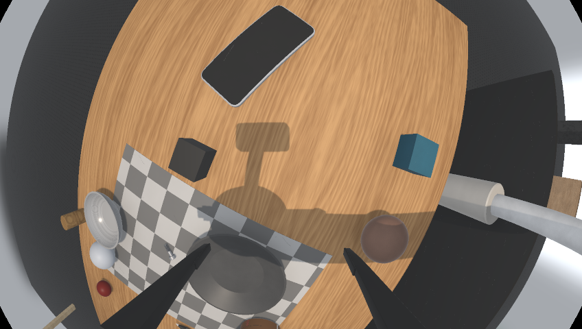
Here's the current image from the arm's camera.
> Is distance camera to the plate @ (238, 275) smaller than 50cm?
yes
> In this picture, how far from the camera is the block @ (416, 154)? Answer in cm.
approximately 22.0cm
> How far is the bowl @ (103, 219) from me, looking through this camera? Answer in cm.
approximately 25.2cm
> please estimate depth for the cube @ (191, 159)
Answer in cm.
approximately 21.4cm
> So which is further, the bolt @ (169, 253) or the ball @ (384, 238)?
the bolt
